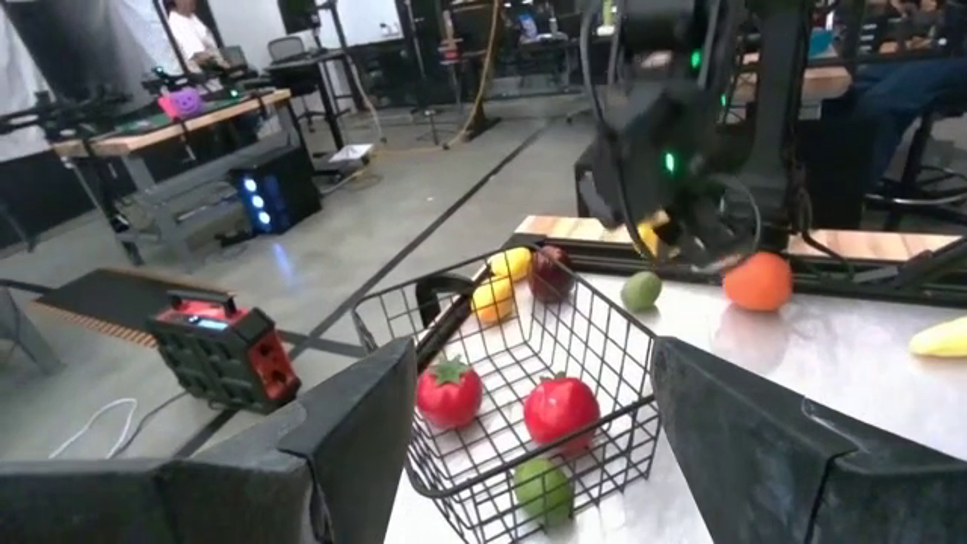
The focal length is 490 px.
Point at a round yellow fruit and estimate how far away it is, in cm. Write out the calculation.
Pixel: (491, 307)
Opposite edges: (473, 300), (512, 300)
Apparent size = 512 - 473 = 39 px
Physical size ~ 5.3 cm
Distance from the camera = focal length * physical size / apparent size = 490 * 5.3 / 39 = 66.6 cm
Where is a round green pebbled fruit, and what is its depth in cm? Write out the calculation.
Pixel: (546, 497)
Opposite edges: (522, 507), (566, 477)
Apparent size = sqrt((566 - 522)**2 + (507 - 477)**2) = 53 px
Physical size ~ 4.2 cm
Distance from the camera = focal length * physical size / apparent size = 490 * 4.2 / 53 = 38.8 cm
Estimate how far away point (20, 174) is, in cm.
390.7
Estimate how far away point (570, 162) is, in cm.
381.6
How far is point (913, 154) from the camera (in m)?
2.21
